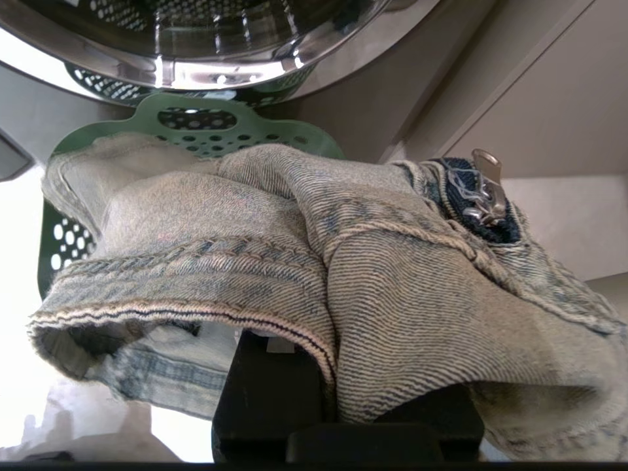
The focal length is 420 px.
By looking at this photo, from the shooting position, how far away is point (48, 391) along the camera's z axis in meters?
0.708

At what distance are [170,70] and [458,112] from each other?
1.439 feet

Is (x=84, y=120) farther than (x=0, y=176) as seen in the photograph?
No

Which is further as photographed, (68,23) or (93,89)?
(93,89)

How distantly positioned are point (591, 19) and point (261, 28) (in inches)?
13.37

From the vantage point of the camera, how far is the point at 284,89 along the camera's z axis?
20.22 inches

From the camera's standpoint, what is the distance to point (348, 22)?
17.40 inches

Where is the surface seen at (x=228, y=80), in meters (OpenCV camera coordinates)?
(-0.099, -0.180, 0.490)

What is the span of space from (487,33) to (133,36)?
1.436 feet

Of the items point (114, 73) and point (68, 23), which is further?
point (114, 73)

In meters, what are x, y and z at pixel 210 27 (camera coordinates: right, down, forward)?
(-0.108, -0.216, 0.438)

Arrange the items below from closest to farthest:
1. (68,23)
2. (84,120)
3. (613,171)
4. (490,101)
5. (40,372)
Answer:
(68,23) → (84,120) → (490,101) → (40,372) → (613,171)

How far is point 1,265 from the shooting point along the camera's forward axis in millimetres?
761

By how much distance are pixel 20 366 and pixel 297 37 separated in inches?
28.12

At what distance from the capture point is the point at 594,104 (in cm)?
61.4

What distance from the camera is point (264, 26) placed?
444mm

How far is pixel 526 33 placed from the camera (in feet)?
1.686

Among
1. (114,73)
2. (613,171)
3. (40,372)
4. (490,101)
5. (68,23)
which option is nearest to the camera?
(68,23)

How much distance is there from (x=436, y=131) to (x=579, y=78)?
0.242m

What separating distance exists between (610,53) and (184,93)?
491 mm

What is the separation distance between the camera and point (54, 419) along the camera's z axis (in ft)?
2.286

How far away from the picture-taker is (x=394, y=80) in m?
0.537

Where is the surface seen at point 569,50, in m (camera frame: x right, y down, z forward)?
(0.286, -0.207, 0.496)
